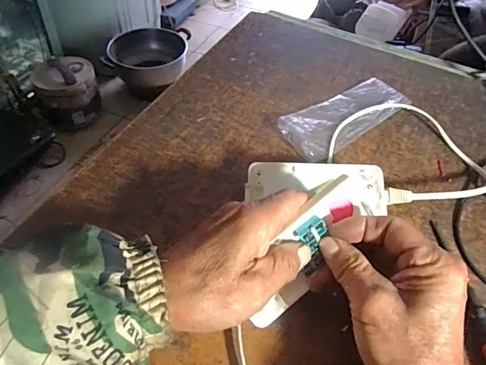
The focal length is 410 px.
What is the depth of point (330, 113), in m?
0.472
